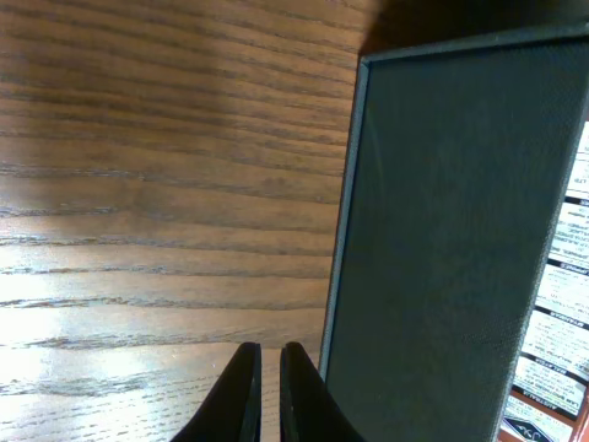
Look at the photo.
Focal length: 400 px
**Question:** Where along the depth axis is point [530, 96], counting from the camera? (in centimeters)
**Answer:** 10.3 centimeters.

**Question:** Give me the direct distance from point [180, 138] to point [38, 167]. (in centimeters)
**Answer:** 4.3 centimeters.

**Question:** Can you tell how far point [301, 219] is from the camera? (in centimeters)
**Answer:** 16.2 centimeters.

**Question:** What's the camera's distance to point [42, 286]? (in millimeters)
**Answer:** 121 millimeters.

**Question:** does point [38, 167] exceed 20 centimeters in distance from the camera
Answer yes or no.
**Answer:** No.

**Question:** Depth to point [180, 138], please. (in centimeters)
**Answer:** 13.0 centimeters.

